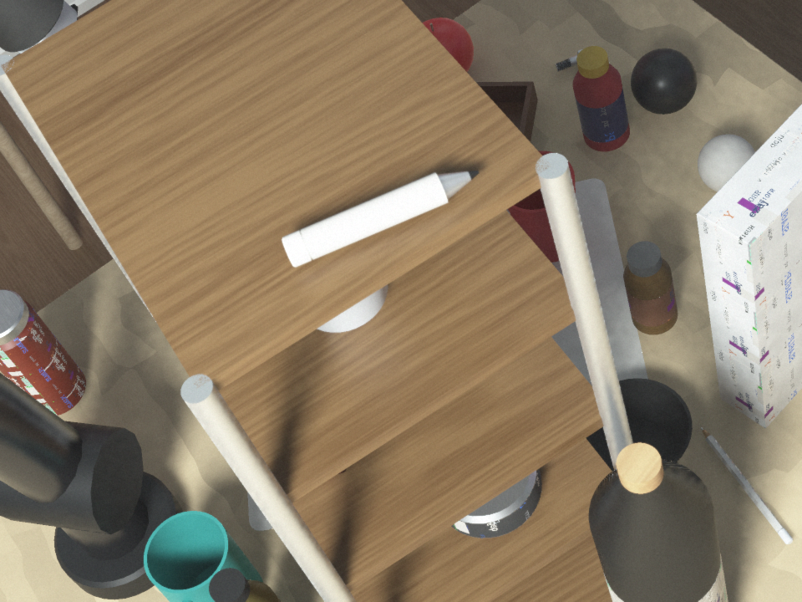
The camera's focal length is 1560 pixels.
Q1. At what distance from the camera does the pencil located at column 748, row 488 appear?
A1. around 1.34 metres

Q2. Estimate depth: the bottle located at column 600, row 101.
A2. around 1.52 metres

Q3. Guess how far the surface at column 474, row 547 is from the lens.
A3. around 1.21 metres

